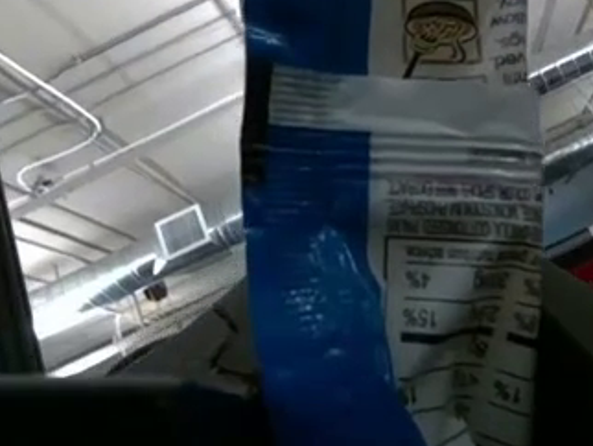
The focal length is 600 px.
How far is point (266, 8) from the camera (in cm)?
7.0
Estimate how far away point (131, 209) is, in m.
3.842
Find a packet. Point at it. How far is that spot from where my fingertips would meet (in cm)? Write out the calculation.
Where the fingertips would meet: at (384, 254), depth ≈ 10.9 cm
Packet: at (391, 124), depth ≈ 7.0 cm
Forward = object depth - fingertip depth = 7.0 - 10.9 = -3.9 cm
Right of the fingertips ≈ -0.3 cm
Down from the fingertips ≈ -2.2 cm
Total distance = √(forward² + right² + down²) = √((-3.9)² + (-0.3)² + (-2.2)²) = 4.5 cm
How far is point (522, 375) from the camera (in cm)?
6.7
